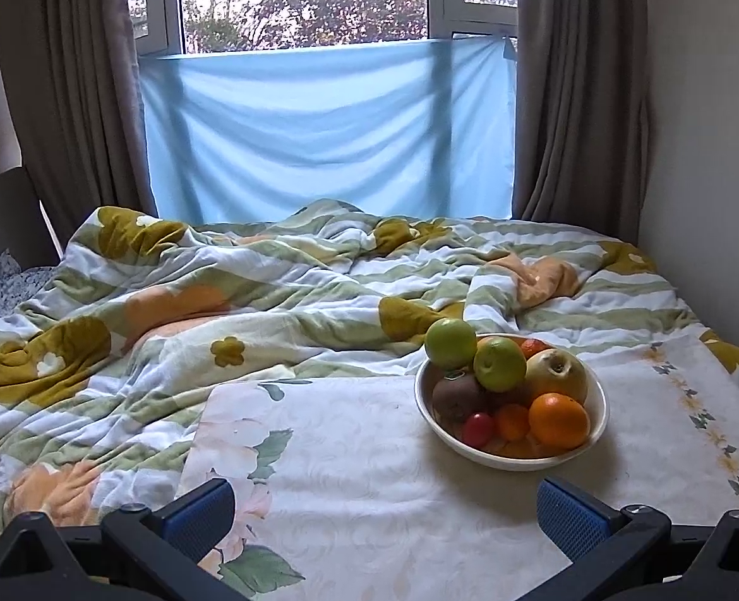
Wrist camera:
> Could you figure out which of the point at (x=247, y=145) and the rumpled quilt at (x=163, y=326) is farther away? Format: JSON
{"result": "point at (x=247, y=145)"}
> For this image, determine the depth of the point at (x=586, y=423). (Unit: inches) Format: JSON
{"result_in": 14.6}
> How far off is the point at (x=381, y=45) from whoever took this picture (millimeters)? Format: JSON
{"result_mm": 1418}
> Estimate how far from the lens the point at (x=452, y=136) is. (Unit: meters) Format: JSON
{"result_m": 1.575}
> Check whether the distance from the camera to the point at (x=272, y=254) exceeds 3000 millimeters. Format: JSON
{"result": false}
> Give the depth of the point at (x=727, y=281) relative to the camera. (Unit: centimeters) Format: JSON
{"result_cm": 96.9}
